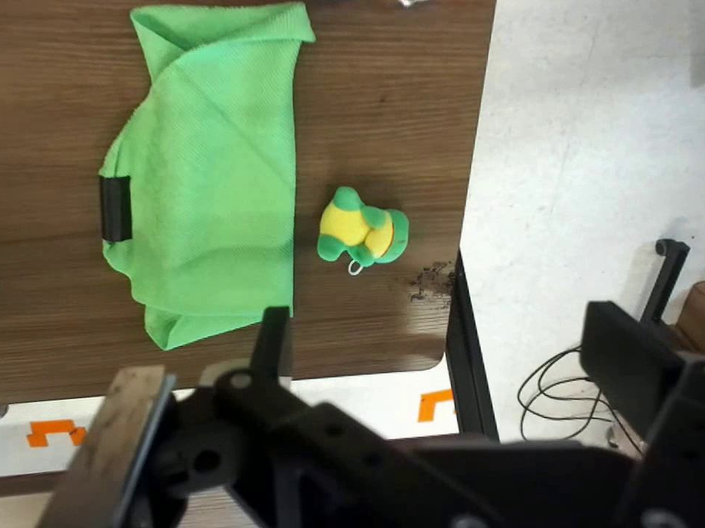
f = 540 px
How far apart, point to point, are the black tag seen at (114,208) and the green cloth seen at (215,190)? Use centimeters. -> 7.1 centimetres
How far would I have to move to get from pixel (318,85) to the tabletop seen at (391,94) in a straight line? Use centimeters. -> 4.9 centimetres
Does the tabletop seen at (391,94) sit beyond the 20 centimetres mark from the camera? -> yep
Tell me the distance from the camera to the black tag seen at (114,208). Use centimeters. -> 36.5 centimetres
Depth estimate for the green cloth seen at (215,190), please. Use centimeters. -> 35.8 centimetres
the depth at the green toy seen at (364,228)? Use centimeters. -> 37.9 centimetres
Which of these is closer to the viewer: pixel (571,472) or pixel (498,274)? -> pixel (571,472)
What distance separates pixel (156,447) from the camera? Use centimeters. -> 9.8 centimetres
